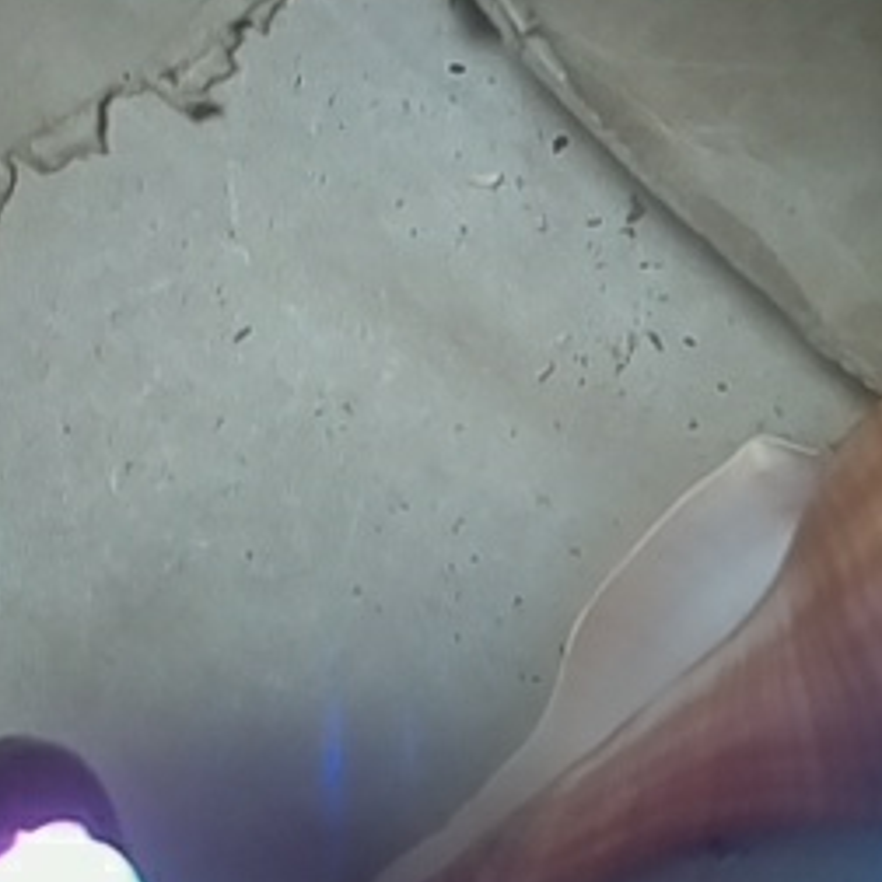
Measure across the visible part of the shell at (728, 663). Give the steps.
Real span ≈ 2.9 cm
Edges: (674, 508), (786, 829)
Span in pixels = √((786 − 674)² + (829 − 508)²) = 340 px
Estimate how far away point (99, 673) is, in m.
0.105
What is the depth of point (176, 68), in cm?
11.5
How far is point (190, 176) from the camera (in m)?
0.113
